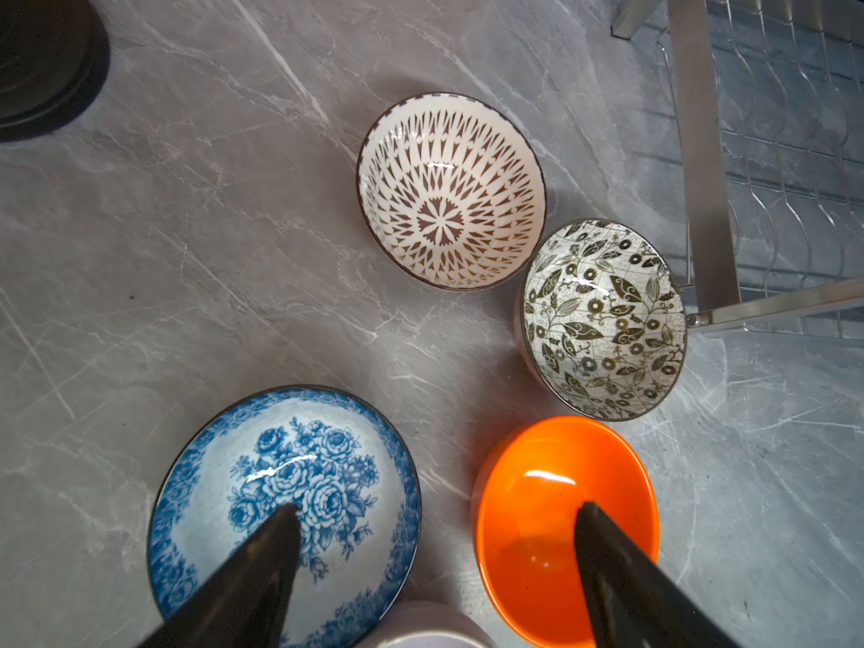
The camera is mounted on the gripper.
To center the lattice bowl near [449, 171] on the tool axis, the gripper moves 7 millimeters right and 59 millimeters up.
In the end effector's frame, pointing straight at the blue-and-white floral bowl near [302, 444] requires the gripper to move down.
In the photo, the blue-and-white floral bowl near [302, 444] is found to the left of the gripper.
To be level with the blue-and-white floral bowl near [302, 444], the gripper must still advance 96 millimeters.
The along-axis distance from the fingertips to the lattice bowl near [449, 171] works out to 205 millimeters.
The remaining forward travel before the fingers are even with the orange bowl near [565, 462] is 102 millimeters.
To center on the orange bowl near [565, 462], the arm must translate right.
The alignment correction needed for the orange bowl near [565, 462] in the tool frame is 78 millimeters right and 90 millimeters down.
